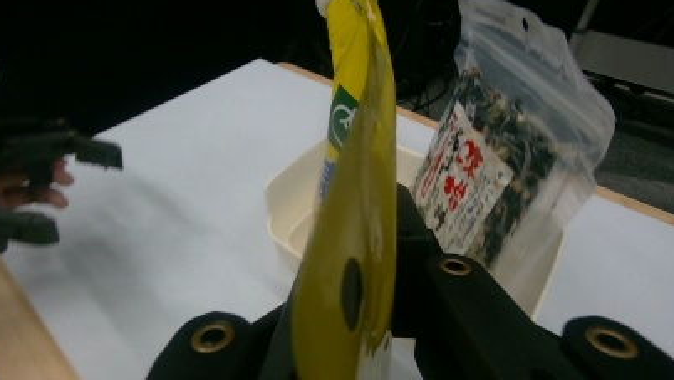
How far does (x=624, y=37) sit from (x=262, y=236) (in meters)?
1.667

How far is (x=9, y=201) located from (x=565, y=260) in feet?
1.707

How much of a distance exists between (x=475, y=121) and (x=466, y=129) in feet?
0.037

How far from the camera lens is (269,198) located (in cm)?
33.8

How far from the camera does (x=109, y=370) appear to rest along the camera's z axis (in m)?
0.302

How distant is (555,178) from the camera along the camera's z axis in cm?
17.4

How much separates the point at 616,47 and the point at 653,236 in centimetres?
135.6

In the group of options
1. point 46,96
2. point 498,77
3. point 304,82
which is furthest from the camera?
point 46,96

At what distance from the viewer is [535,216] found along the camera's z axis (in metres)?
0.187

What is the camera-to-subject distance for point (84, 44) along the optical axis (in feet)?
3.086

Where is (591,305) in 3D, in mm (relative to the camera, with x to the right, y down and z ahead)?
(239, 109, 341)

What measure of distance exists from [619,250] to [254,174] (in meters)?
0.427

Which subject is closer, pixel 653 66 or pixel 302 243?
pixel 302 243

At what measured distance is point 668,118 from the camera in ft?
5.410

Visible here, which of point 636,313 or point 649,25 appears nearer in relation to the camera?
point 636,313

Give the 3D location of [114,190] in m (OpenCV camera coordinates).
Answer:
(-0.281, 0.000, 0.457)

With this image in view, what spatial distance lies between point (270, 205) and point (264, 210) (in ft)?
0.303

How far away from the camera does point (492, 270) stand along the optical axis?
0.217 m

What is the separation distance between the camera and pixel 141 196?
44.9 cm

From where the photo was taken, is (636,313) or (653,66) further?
(653,66)

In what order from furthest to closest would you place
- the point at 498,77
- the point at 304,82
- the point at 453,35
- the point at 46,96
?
the point at 453,35 > the point at 46,96 > the point at 304,82 > the point at 498,77

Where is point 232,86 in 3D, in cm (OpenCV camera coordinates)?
(-18.5, -18.3, 64.2)

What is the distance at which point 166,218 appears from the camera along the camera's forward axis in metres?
0.422
